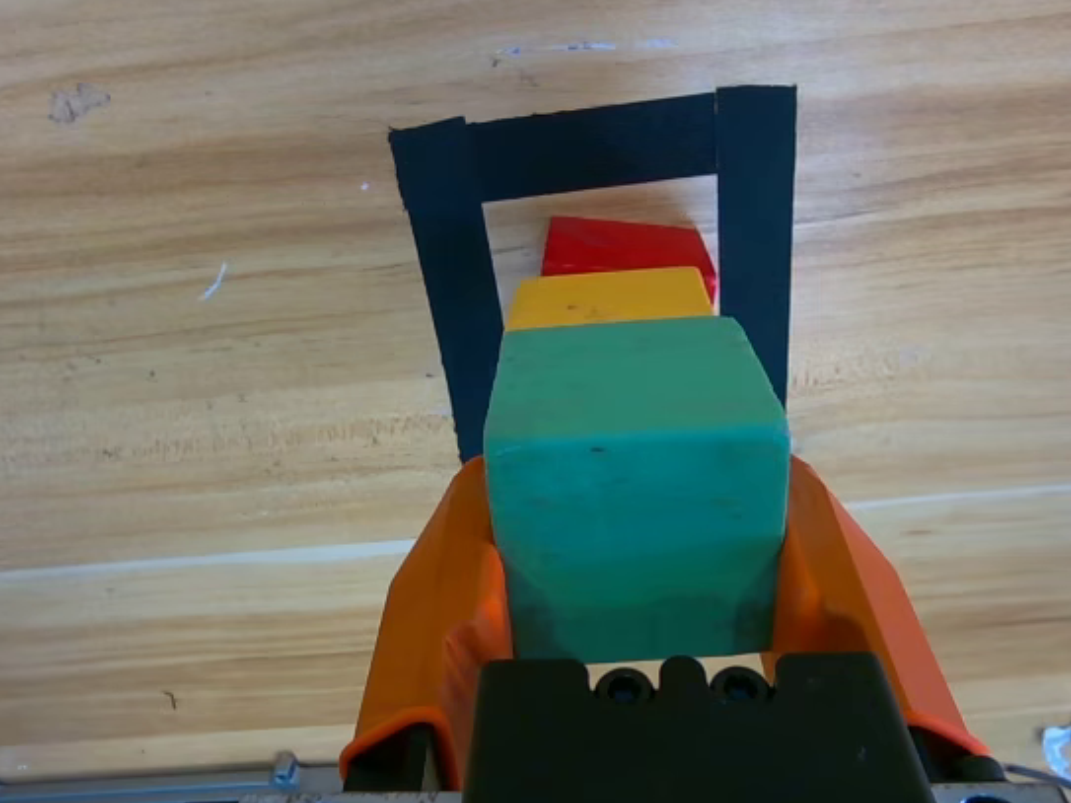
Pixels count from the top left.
Q: Does a 2 cm opening suffice to grasp the green cube @ (634, 492) across its width?
a: No
b: Yes
A: a
Q: The yellow cube @ (608, 298) and the green cube @ (634, 492): which is further from the camera?
a: the yellow cube
b: the green cube
A: a
